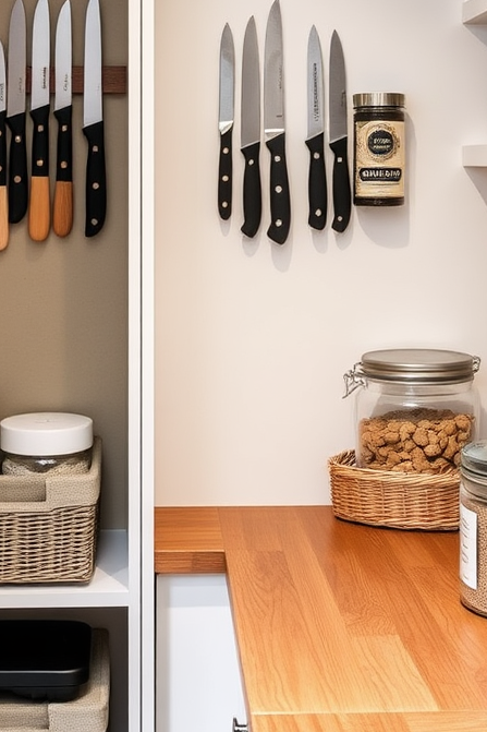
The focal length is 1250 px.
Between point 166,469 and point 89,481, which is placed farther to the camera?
point 166,469

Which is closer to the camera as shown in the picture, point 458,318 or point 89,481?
point 89,481

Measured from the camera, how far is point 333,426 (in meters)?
2.47

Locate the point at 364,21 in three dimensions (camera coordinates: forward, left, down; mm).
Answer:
(2383, -237, -668)

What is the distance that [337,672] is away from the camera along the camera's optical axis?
1699 millimetres

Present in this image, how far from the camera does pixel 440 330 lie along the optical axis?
97.4 inches

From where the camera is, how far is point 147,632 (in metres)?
2.09

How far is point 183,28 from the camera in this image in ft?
7.69

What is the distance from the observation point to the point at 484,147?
2.25 meters

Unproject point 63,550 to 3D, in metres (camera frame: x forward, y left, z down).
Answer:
(2.06, 0.29, 0.29)

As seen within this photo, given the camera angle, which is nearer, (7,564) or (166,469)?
(7,564)

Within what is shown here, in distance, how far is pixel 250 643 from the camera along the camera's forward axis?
180 centimetres

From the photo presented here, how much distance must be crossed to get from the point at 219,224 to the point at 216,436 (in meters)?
0.41

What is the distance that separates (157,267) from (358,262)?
0.39 metres

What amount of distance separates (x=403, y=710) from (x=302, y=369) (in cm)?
96

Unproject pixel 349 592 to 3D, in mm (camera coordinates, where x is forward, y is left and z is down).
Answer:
(1995, -162, 343)

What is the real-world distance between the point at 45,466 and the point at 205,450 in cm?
41

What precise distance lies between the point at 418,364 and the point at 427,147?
453 millimetres

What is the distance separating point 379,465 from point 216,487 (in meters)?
0.33

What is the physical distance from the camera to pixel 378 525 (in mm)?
2315

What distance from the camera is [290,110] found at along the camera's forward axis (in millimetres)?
2382
